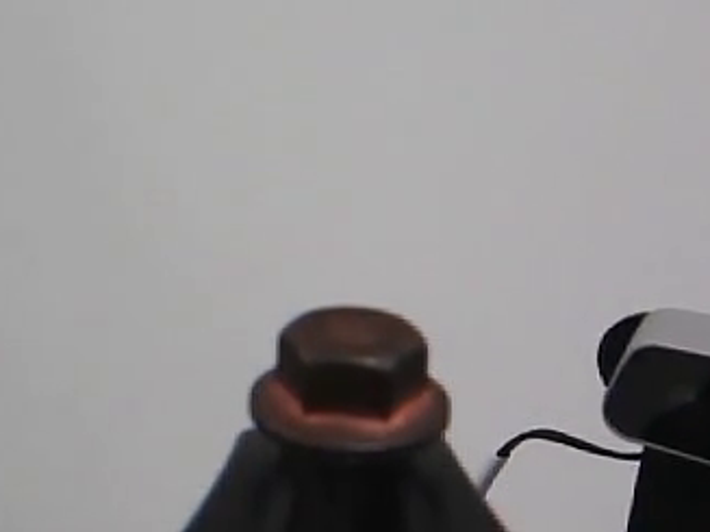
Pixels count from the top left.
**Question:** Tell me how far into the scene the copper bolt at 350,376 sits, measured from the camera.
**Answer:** 10.4 centimetres.

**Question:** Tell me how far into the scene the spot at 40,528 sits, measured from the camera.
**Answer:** 66.4 centimetres.

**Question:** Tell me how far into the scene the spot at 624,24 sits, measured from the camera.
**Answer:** 50.9 centimetres.

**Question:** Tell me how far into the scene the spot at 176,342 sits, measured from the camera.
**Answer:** 60.9 centimetres.

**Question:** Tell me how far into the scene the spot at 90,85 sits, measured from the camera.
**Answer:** 58.0 centimetres.

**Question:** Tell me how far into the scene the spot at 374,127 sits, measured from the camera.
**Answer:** 55.0 centimetres.

